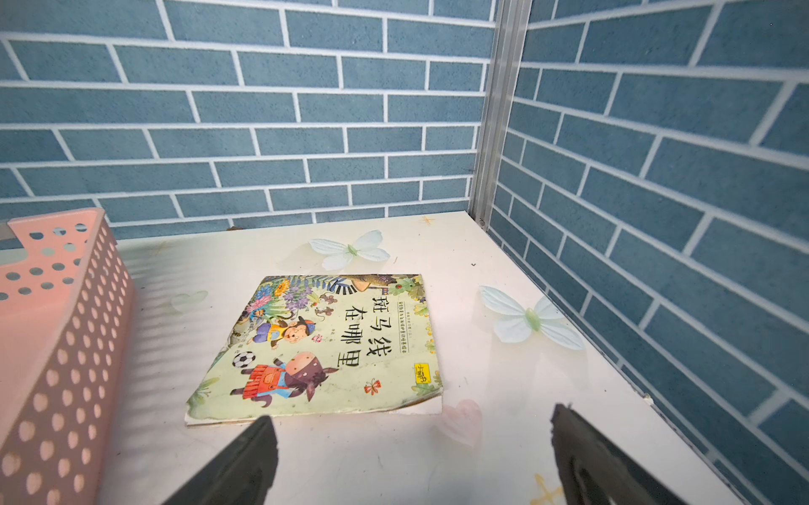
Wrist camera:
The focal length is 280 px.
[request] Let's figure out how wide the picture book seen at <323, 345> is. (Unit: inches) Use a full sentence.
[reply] The picture book seen at <323, 345> measures 7.5in across.
